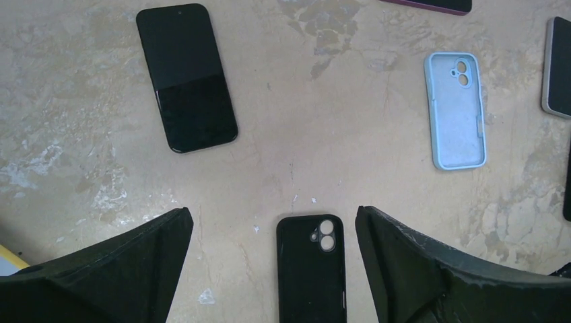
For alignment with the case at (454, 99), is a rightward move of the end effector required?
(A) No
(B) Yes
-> B
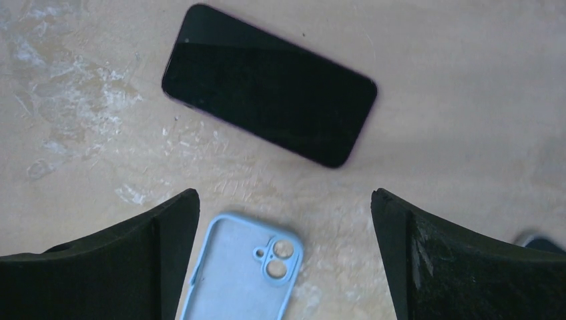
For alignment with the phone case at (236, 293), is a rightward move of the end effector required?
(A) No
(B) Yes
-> A
